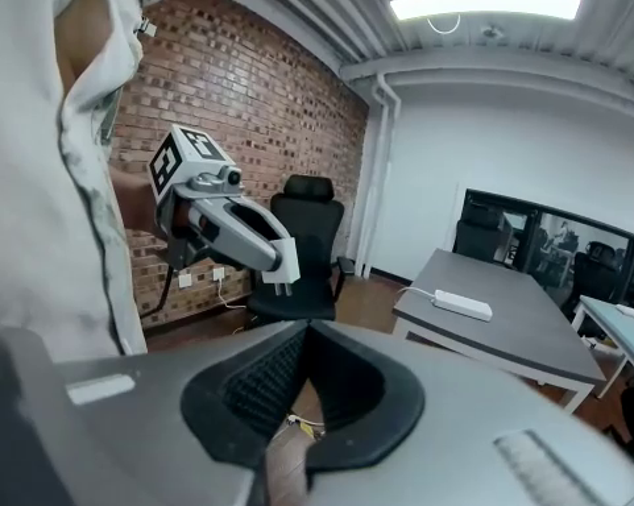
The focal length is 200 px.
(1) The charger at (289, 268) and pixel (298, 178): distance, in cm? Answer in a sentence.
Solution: The distance from the charger at (289, 268) to pixel (298, 178) is 117.3 centimetres.
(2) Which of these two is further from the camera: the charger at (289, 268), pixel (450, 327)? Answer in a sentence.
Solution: When the charger at (289, 268) and pixel (450, 327) are compared by camera distance, the farther is pixel (450, 327).
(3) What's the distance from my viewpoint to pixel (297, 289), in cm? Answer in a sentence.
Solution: In this image, the depth of pixel (297, 289) is roughly 117.5 centimetres.
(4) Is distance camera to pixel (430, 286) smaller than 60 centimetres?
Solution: no
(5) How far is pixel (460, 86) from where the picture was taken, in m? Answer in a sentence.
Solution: Pixel (460, 86) lies at roughly 1.462 metres from the camera.
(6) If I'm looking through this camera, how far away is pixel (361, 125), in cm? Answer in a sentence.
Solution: Seen from the camera, pixel (361, 125) lies at a depth of 212.4 centimetres.
